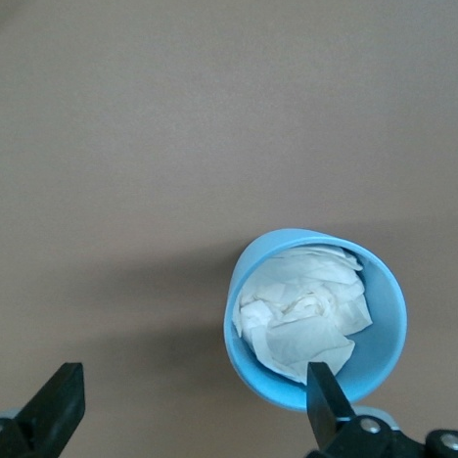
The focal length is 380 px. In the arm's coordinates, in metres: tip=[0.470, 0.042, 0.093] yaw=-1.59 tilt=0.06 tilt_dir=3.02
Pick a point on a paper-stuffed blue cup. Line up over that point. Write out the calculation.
Paper-stuffed blue cup: pixel (379, 345)
Going straight down, the gripper lands at: (206, 294)
Gap right in the image ≈ 0.085 m
Gap up in the image ≈ 0.004 m
Image right, in the arm's axes = (cos(yaw), sin(yaw)) = (cos(-1.59), sin(-1.59)) = (-0.019, -1.000)
Image up, in the arm's axes = (-sin(yaw), cos(yaw)) = (1.000, -0.019)
Move = gap right × image right + gap up × image up = 0.085 × (-0.019, -1.000) + 0.004 × (1.000, -0.019) = (0.002, -0.085) m
Target = tip + move = (0.470, 0.042) + (0.002, -0.085) = (0.472, -0.043) m
Distance to move = √(0.002² + (-0.085)²) = 0.085 m
Lined up before the move (within 0.02 m)? 0.085 ≥ 0.02, so no
